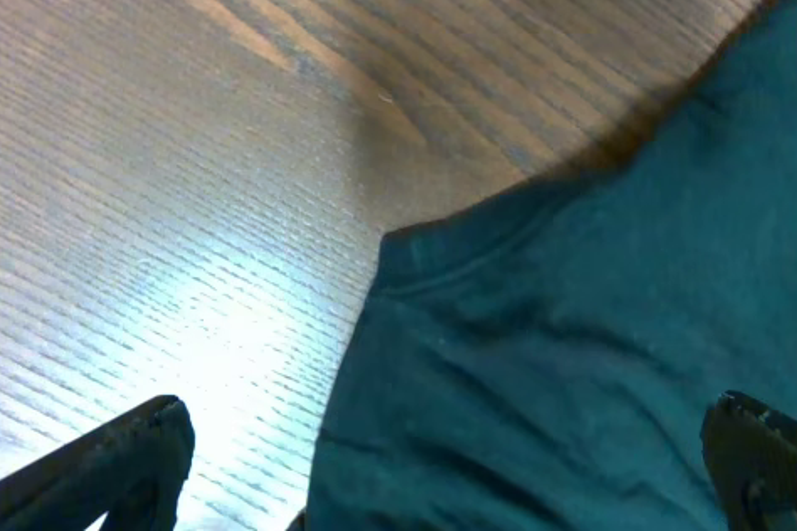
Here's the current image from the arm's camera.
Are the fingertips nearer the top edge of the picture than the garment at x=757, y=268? No.
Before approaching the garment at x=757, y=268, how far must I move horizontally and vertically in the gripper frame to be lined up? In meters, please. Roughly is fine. The gripper should go 0.14 m right and 0.06 m down.
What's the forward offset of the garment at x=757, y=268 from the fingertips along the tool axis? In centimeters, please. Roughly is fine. About 15 cm, forward only.
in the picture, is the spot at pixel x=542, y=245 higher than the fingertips Yes.
